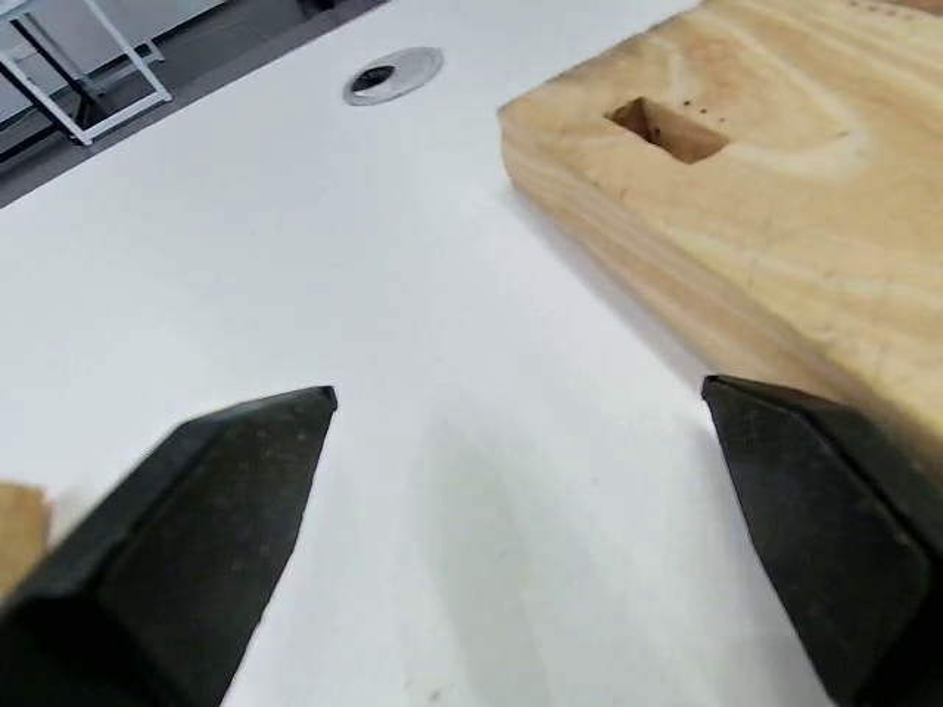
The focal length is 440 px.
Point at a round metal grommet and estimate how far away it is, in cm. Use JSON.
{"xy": [391, 77], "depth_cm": 27.0}
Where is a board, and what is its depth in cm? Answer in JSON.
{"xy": [741, 158], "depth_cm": 11.8}
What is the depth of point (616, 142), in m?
0.135
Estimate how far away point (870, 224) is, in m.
0.096
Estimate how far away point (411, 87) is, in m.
0.256
